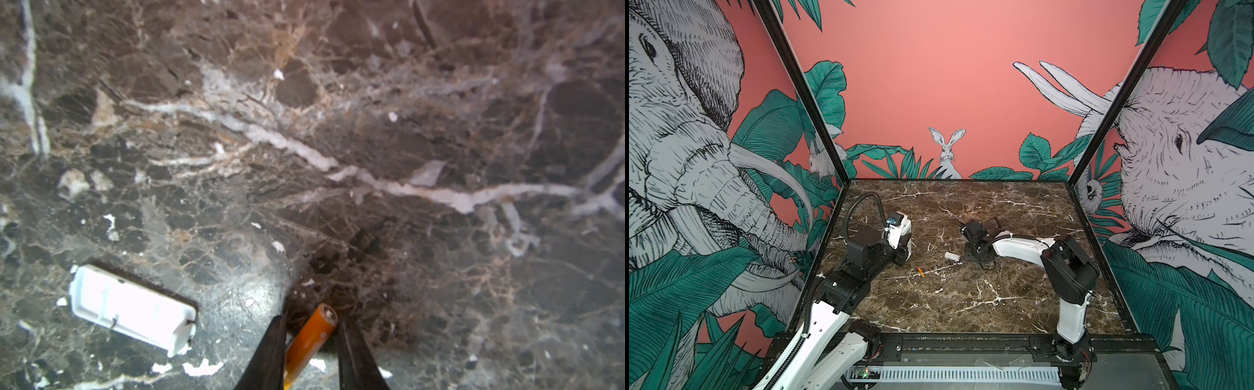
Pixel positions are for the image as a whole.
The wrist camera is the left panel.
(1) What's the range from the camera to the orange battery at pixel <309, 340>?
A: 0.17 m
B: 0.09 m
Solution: B
